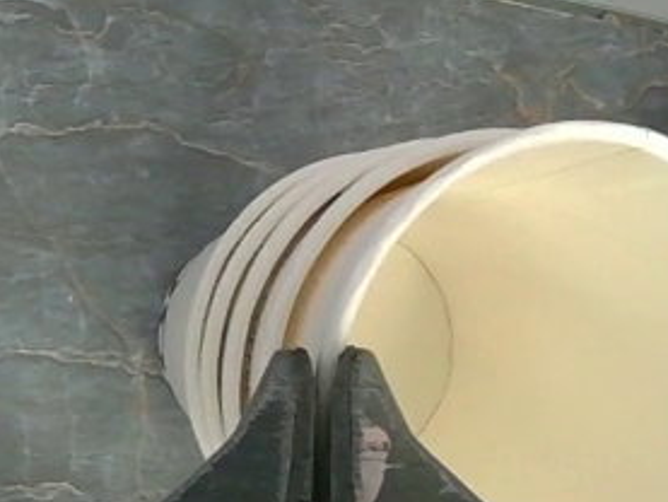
> Work out how much farther the spot at (317,25) lies from the camera than the spot at (425,281) does. I need it in centimeters.
9.6 cm
> For this image, determine the depth of the spot at (387,500). I need it in centimeters.
9.3 cm
> Estimate how far from the lens the spot at (280,216) is. I need it in centimeters.
20.1 cm
> Check whether the spot at (104,13) lies at a greater depth than the spot at (616,310). (yes/no)
yes
> Does the gap between the lens and the spot at (353,97) exceed 80 cm? (yes/no)
no
> Determine the distance from the spot at (104,13) to the spot at (387,500). I need it in centimeters.
26.0 cm
